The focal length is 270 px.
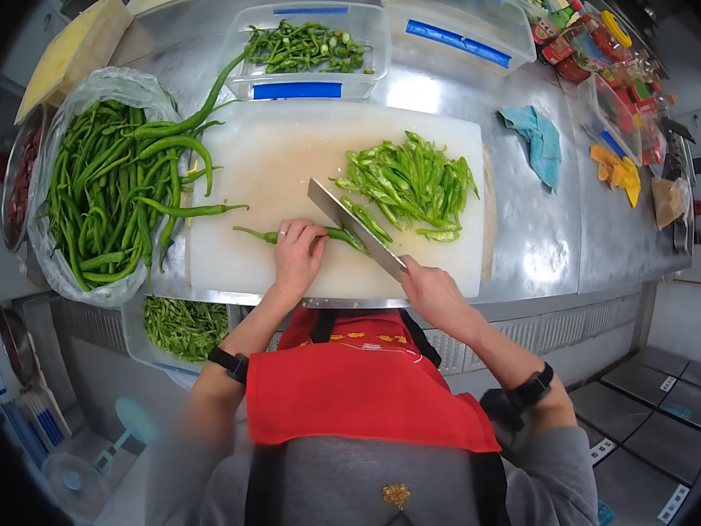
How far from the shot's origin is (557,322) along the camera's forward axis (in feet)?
4.85

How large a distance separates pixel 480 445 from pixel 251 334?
30.3cm

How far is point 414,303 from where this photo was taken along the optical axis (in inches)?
13.65

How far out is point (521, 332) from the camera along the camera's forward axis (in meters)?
1.46

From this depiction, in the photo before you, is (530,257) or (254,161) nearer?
(254,161)

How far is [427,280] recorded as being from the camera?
13.31 inches

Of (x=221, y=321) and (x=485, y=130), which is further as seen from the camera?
(x=221, y=321)

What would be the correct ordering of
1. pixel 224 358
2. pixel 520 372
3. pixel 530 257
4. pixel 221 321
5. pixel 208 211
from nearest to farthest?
pixel 520 372 → pixel 224 358 → pixel 208 211 → pixel 530 257 → pixel 221 321

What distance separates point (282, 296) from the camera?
38.0 centimetres

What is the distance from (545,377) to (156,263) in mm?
685

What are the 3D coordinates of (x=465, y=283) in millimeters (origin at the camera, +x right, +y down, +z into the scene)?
(215, 40, 472)

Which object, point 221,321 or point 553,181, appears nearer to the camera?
point 553,181

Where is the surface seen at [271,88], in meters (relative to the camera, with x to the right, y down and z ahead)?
(-0.140, -0.289, 0.371)

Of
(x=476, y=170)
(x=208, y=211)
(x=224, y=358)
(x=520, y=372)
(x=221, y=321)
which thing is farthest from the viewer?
(x=221, y=321)

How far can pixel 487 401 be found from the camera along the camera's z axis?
28.7 centimetres

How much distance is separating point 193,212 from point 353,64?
41.4 cm

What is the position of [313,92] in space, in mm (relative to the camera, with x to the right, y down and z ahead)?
(-67, -283, 382)

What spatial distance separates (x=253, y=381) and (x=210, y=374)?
10.4cm

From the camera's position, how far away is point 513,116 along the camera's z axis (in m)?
0.45

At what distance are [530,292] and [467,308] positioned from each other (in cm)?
33.1

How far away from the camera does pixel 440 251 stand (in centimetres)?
45.7

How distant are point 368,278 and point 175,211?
1.205ft

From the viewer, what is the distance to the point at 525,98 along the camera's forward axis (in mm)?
469
